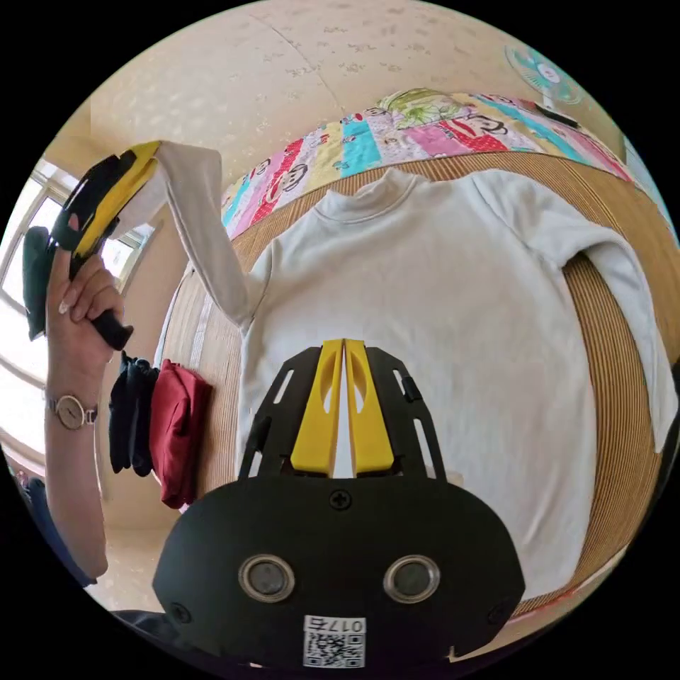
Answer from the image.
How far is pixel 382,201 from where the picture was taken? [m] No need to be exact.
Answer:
Roughly 0.35 m from the viewpoint.
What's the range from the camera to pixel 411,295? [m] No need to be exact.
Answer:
About 0.28 m.
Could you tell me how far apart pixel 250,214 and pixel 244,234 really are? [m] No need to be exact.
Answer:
I'd say 0.16 m.
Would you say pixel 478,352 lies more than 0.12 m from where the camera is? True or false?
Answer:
true
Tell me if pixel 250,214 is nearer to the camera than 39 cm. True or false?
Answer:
false
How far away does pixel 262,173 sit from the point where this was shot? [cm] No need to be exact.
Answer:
I'd say 100 cm.
